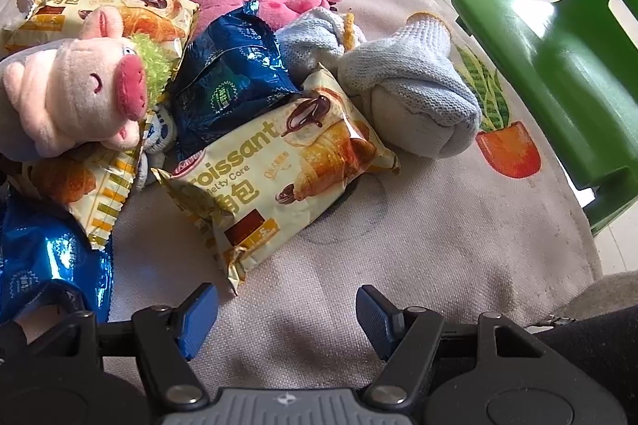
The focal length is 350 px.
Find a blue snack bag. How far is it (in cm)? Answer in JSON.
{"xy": [231, 78], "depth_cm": 17.9}
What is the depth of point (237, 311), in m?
0.178
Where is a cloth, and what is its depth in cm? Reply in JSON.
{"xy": [416, 99], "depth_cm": 16.7}
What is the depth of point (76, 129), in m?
0.137
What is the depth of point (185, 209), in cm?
17.5
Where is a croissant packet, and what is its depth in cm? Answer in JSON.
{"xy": [268, 177], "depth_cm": 16.5}
